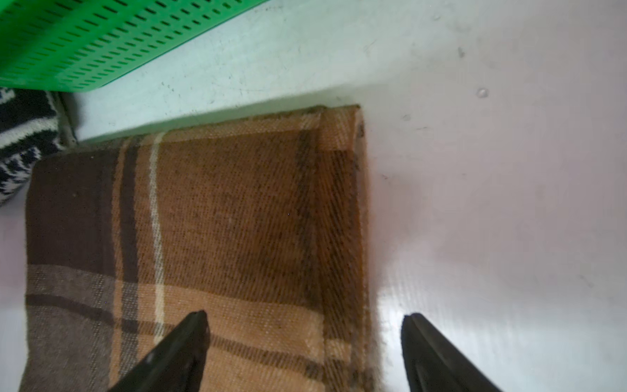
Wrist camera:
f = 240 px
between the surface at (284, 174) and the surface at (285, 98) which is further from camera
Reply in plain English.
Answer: Of the two, the surface at (284, 174) and the surface at (285, 98), the farther is the surface at (285, 98).
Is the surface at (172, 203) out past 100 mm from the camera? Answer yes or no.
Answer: yes
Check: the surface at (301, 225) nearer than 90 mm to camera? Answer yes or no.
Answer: no
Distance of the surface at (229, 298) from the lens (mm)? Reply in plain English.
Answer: The camera sees the surface at (229, 298) at a depth of 131 mm.
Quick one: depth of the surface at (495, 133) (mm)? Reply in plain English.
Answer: The distance between the lens and the surface at (495, 133) is 116 mm.
